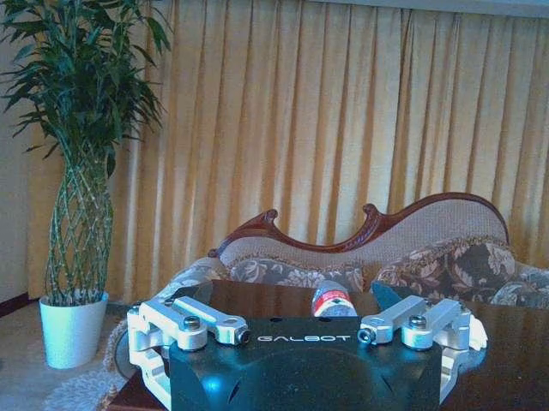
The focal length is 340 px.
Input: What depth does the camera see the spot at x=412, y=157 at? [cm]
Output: The spot at x=412, y=157 sits about 246.5 cm away.
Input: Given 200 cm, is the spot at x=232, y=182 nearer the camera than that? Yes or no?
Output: No.
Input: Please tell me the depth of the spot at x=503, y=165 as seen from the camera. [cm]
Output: Depth: 246.3 cm.
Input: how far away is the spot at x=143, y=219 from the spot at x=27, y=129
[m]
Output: Estimated: 0.992 m.
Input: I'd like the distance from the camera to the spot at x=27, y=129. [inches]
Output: Looks like 91.8 in.
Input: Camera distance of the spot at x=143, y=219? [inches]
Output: That's 98.1 in.
